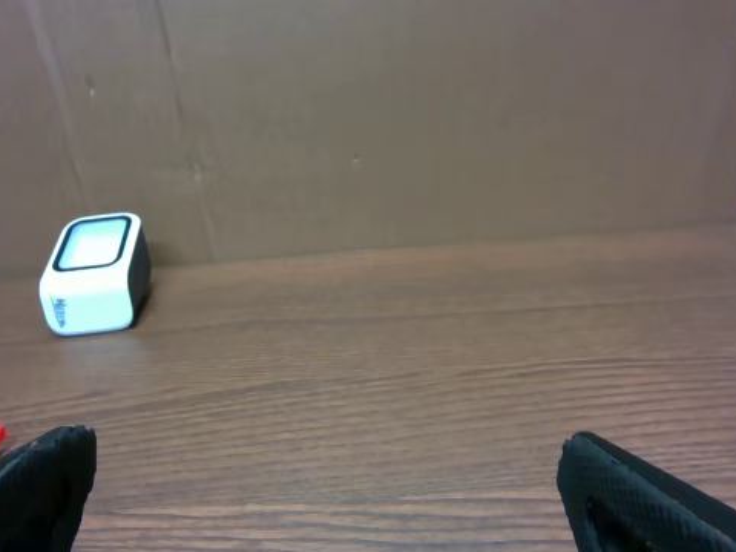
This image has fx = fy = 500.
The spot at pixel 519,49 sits 55 cm from the camera.
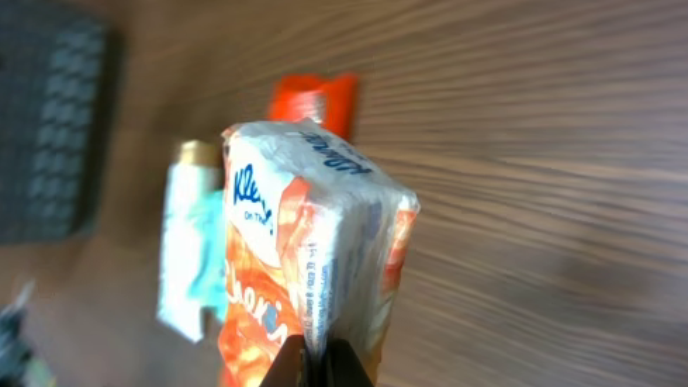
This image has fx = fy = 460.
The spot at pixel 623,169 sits 25 cm from the camera.
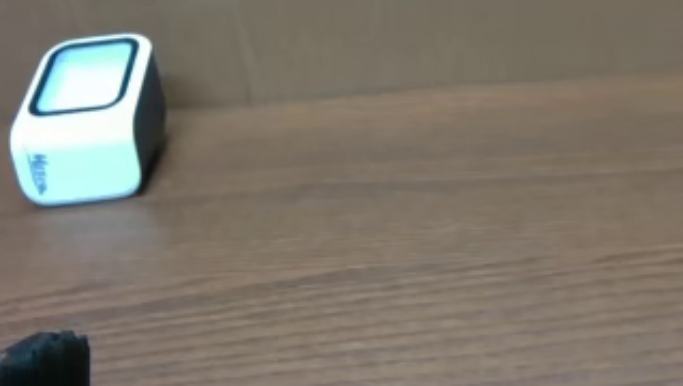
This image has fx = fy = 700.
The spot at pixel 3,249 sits 50 cm from the camera.
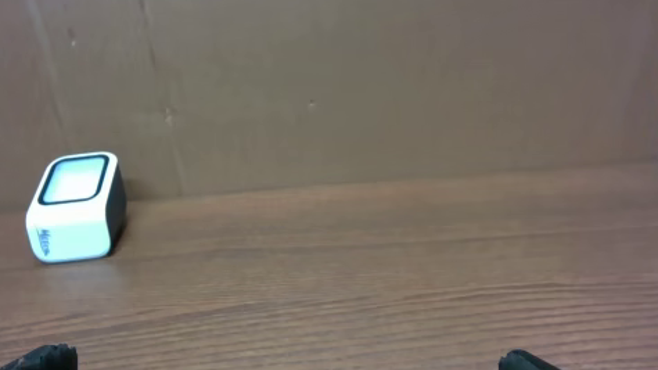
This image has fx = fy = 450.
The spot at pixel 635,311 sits 38 cm from the camera.
